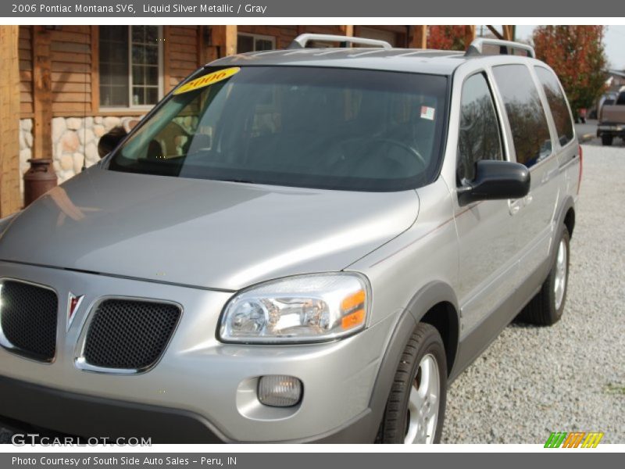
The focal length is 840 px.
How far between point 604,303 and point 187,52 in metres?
8.38

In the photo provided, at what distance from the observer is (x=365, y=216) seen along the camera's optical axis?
11.0 feet

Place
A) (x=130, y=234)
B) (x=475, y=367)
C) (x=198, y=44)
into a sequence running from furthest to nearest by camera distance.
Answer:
(x=198, y=44) → (x=475, y=367) → (x=130, y=234)

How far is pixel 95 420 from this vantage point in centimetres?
284

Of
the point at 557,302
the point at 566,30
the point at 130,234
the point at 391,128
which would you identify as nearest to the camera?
the point at 130,234

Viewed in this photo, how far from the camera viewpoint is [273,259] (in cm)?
296

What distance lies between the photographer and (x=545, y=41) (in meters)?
48.9

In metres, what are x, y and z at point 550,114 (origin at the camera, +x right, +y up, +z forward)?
(1.67, 0.84, 5.87)

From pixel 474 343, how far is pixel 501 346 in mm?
1553

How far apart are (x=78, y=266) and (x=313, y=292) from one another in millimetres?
842

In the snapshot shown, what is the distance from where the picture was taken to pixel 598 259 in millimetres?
8844

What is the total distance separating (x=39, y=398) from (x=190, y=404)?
1.85ft

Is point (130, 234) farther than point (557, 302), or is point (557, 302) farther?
point (557, 302)

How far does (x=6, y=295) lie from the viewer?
3.09 meters

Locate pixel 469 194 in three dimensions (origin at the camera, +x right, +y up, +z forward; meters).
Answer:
(0.73, 0.19, 3.90)

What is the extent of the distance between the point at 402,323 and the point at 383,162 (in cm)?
95

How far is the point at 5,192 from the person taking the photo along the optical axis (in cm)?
743

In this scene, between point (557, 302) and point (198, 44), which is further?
point (198, 44)

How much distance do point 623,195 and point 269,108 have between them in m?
11.8

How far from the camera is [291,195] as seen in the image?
3.56 m

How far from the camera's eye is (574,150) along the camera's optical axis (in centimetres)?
651

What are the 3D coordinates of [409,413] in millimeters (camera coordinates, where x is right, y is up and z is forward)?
(405, -744, 3492)

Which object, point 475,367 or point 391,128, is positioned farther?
point 475,367
